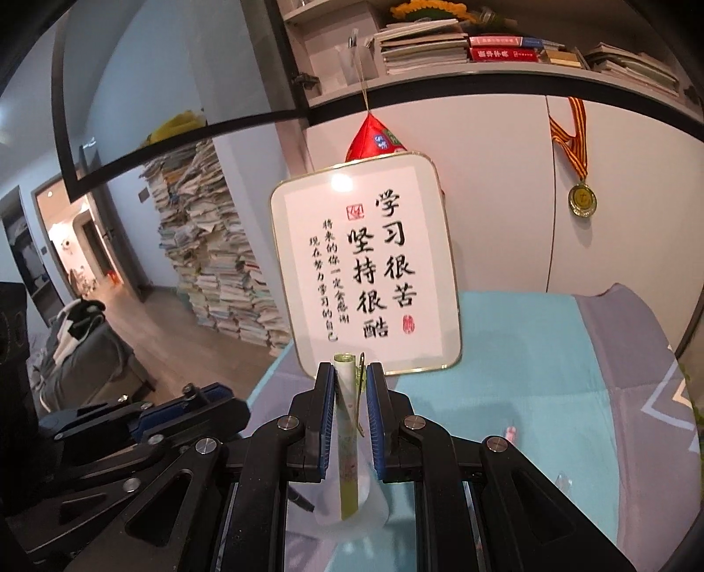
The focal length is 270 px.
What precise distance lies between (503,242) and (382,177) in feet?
1.174

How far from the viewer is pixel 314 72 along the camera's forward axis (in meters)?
0.496

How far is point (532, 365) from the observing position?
252 millimetres

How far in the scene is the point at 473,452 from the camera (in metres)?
0.066

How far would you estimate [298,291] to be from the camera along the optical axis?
1.006 ft

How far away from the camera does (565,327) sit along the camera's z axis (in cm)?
27.4

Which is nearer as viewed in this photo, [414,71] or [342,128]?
[414,71]

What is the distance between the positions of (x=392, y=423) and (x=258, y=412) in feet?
0.884

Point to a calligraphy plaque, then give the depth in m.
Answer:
[365, 268], 0.286 m

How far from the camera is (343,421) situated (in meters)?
0.117

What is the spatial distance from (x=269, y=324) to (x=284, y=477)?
1.094 meters

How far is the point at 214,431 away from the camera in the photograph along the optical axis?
0.332 ft

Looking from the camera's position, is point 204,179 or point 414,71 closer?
point 414,71

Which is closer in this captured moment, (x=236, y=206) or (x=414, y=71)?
(x=414, y=71)

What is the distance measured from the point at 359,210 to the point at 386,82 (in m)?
0.368

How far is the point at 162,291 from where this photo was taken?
2.422 meters

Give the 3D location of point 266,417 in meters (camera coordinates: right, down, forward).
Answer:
(-0.098, 0.137, 0.288)

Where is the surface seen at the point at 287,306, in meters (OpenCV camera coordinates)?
(-0.073, 0.006, 0.313)
